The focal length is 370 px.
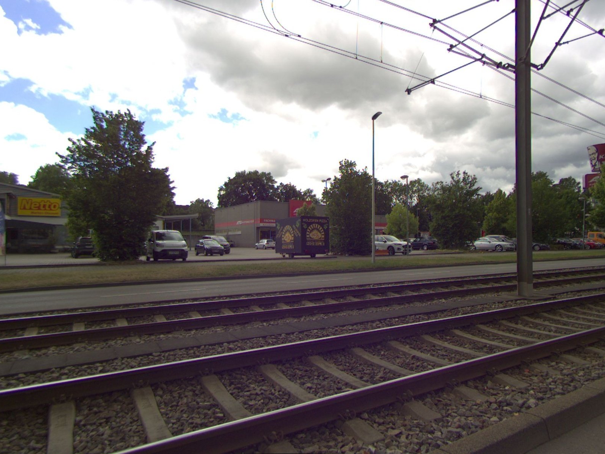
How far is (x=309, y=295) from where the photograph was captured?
8.91 metres

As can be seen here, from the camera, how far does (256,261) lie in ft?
62.0

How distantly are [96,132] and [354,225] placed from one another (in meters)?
17.5

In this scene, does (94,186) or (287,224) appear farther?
(287,224)

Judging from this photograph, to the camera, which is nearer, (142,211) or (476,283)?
(476,283)

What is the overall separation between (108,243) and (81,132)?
6.48 m

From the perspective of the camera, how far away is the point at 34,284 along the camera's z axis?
12159mm

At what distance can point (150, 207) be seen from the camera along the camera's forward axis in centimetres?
1917

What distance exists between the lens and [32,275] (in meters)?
12.9

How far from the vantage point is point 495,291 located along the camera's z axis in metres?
9.21

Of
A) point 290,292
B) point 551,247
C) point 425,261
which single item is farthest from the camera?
point 551,247

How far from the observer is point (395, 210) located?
53.3 meters

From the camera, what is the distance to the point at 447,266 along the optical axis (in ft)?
65.9

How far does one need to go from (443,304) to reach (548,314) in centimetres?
185

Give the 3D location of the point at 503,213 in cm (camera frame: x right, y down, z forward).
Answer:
(3544, -231, 6695)

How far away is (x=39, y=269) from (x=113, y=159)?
6.56 metres

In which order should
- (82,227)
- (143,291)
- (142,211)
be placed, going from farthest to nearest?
(82,227) > (142,211) > (143,291)

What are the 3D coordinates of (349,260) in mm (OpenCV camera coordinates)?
(2565, 1749, 20311)

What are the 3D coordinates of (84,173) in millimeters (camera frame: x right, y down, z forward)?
(-10321, -2431, 17275)

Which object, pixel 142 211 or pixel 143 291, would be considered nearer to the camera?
pixel 143 291

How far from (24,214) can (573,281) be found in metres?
47.2

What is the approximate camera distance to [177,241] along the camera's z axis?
20106 mm

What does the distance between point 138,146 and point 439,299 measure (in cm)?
1753
